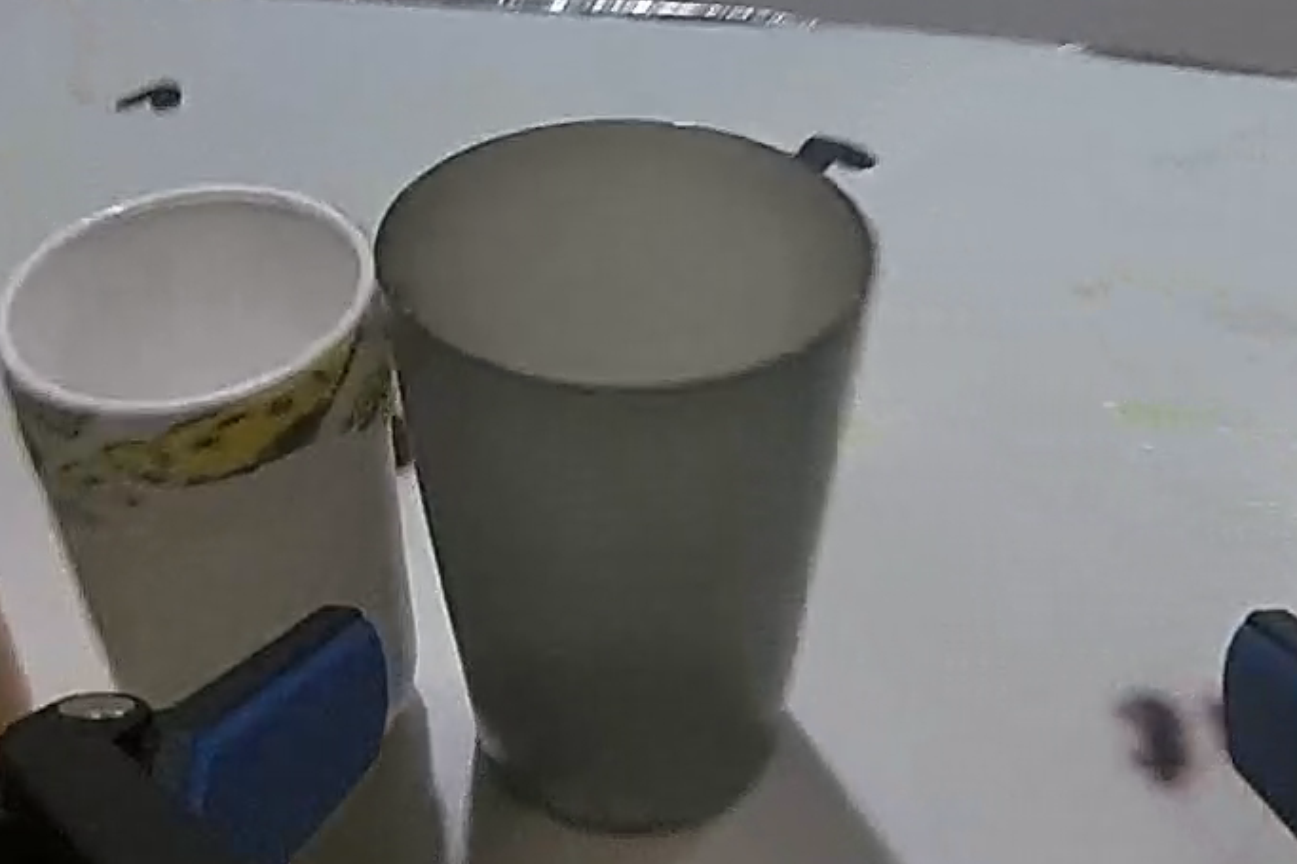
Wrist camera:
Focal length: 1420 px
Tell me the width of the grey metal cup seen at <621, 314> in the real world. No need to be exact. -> Approximately 0.06 metres
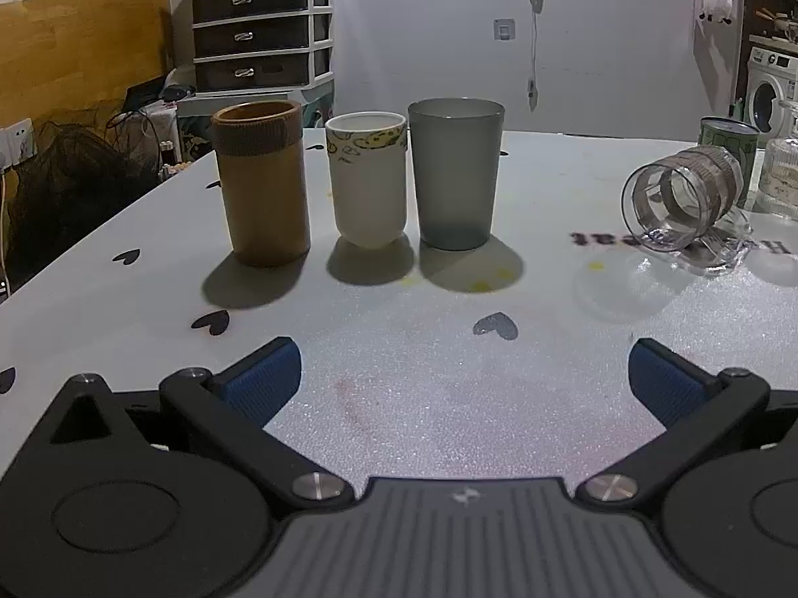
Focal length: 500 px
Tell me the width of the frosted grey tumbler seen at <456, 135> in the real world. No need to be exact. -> Approximately 0.06 metres
